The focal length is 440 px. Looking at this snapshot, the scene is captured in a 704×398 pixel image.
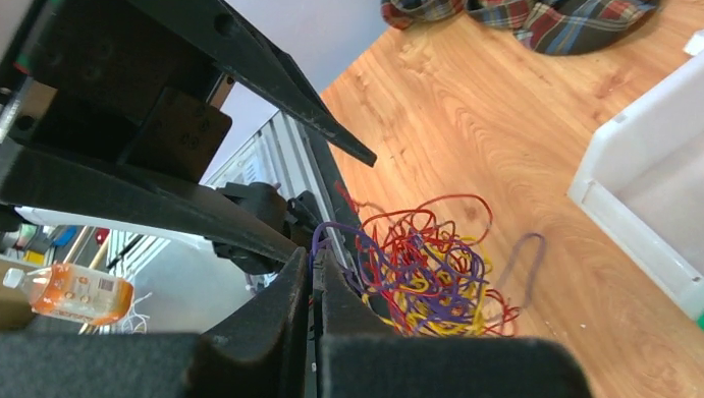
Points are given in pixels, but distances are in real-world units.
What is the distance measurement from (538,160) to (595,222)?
9.9 centimetres

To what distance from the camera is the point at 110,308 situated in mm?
774

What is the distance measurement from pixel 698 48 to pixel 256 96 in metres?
0.574

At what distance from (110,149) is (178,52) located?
47 millimetres

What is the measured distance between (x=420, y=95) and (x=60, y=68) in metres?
0.461

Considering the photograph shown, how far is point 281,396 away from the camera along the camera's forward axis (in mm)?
62

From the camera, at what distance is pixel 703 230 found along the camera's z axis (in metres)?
0.319

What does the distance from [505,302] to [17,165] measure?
36.2 centimetres

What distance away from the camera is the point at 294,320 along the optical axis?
0.086 meters

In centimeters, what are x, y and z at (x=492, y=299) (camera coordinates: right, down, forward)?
(12.5, 9.0, 39.5)

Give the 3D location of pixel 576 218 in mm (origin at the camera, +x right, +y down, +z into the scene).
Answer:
(190, 17, 378)

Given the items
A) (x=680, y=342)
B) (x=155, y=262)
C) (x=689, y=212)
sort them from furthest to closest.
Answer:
(x=155, y=262) → (x=689, y=212) → (x=680, y=342)

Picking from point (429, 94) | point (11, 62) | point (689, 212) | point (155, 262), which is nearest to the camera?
point (11, 62)

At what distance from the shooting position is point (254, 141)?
30.33 inches

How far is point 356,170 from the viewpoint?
576 millimetres

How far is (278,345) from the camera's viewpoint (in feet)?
0.227

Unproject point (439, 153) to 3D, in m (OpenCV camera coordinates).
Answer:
(0.098, -0.052, 0.500)

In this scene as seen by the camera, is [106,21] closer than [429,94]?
Yes

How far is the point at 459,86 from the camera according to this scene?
1.704 feet

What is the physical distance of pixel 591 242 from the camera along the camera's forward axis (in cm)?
36.3

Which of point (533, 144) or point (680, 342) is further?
point (533, 144)

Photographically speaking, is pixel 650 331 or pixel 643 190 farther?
pixel 643 190

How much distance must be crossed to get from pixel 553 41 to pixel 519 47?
1.80 inches
